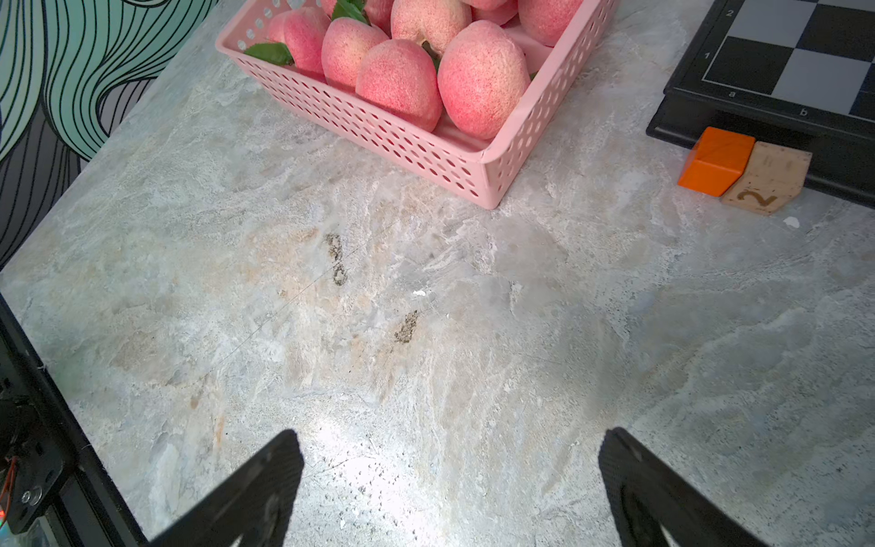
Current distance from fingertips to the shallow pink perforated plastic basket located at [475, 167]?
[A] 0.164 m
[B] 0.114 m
A

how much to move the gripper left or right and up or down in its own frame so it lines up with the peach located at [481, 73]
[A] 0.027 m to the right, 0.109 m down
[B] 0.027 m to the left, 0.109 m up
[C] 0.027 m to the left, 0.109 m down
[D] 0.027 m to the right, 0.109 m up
D

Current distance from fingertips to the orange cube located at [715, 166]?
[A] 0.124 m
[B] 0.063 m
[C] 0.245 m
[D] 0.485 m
C

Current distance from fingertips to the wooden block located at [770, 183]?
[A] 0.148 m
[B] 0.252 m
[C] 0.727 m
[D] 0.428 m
B

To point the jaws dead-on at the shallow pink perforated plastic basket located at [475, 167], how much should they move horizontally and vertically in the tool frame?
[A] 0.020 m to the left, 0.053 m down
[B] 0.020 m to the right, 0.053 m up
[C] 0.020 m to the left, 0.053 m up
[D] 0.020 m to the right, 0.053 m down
B

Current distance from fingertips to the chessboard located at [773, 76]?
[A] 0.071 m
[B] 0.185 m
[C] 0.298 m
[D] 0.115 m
C

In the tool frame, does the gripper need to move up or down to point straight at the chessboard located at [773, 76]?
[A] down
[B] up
B

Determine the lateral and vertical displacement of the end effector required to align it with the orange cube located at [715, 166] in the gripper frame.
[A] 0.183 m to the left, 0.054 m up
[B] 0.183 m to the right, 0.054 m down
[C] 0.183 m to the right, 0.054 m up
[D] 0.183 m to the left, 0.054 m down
C

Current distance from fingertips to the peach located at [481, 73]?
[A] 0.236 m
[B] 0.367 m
A

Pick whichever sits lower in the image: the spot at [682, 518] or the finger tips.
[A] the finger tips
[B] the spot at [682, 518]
B

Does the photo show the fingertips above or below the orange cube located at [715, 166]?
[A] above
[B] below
B

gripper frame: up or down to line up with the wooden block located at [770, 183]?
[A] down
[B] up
B

